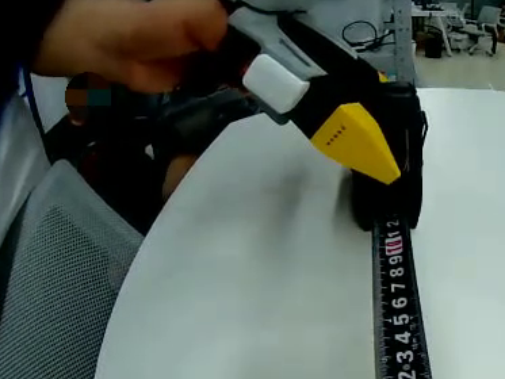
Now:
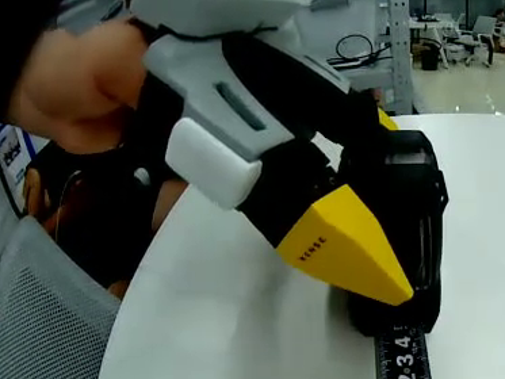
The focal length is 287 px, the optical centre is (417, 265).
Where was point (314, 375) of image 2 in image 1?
[321, 259]
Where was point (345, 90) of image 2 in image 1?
[355, 57]
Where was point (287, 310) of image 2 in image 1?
[302, 218]
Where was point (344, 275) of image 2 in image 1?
[354, 158]
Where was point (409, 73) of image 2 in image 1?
[411, 57]
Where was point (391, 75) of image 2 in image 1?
[394, 58]
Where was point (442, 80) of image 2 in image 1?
[445, 67]
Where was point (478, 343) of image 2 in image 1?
[453, 237]
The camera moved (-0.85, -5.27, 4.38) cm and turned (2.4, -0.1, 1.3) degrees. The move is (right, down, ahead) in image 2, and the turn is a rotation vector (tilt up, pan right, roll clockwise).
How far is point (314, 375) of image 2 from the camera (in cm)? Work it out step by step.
Same point in image 1: (321, 259)
Lens distortion: too large to triangulate
Depth by eye ≈ 13.6 cm
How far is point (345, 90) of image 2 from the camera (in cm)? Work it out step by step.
Same point in image 1: (355, 57)
Lens distortion: too large to triangulate
Depth by eye ≈ 13.2 cm
